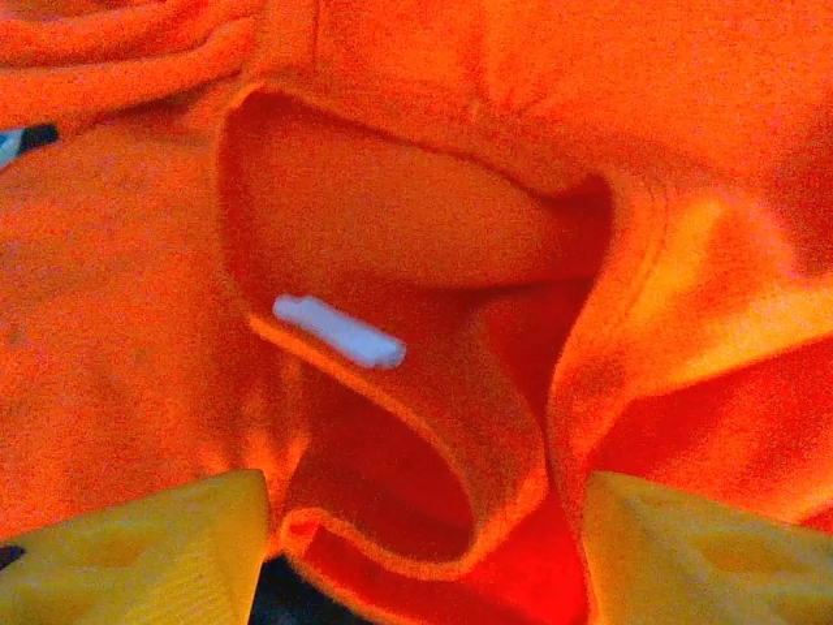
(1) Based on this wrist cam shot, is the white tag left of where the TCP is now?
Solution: Yes
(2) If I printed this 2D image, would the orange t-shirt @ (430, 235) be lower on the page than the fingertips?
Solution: No
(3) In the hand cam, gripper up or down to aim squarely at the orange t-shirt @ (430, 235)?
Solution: Up
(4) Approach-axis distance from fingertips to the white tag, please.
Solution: Approx. 0.6 inches
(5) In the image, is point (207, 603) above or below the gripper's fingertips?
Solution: Below
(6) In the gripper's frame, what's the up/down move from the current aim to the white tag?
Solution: 1.0 inches up
